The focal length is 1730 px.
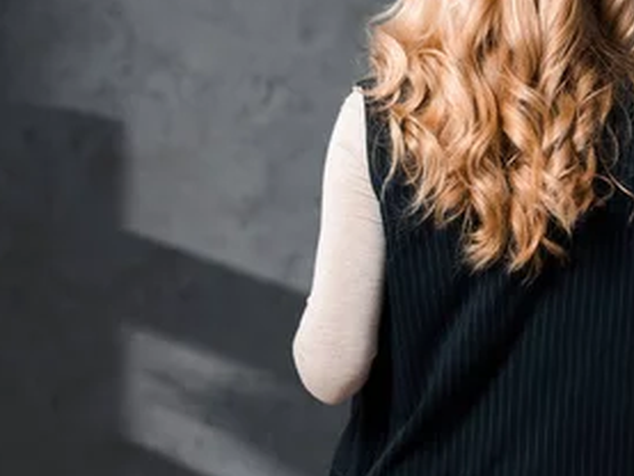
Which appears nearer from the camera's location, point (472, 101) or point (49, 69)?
point (472, 101)

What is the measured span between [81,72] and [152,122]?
0.19 m

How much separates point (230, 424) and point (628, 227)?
7.53ft

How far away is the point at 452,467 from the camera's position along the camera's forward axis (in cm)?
164

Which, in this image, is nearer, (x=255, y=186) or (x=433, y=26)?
(x=433, y=26)

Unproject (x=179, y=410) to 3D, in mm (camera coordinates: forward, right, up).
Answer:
(3843, -301, -380)

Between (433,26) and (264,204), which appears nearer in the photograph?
(433,26)

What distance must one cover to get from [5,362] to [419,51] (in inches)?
95.2

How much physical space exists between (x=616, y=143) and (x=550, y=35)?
12cm

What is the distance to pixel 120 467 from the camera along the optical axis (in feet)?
12.7

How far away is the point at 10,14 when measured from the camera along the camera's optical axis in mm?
3869

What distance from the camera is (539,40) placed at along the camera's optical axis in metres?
1.62

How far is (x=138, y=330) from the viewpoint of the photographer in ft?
12.6

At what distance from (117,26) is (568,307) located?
238 centimetres

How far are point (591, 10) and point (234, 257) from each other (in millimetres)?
2238

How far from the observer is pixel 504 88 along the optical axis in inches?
63.6

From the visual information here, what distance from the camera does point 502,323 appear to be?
5.33ft

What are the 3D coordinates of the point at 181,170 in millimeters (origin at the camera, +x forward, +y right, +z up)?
(3838, -296, 149)

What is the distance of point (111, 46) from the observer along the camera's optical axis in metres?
3.85

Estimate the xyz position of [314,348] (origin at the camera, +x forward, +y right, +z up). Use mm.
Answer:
(1662, -2, -106)

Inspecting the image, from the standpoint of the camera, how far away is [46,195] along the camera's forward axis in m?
3.86
